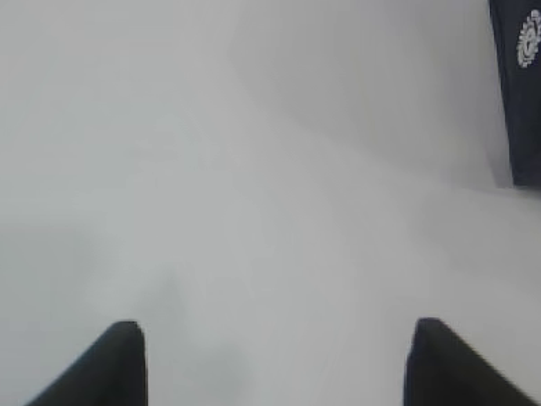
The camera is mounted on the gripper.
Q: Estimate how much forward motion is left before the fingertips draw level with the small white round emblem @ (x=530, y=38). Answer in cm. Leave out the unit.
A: 33.7
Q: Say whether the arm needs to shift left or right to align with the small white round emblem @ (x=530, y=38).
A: right
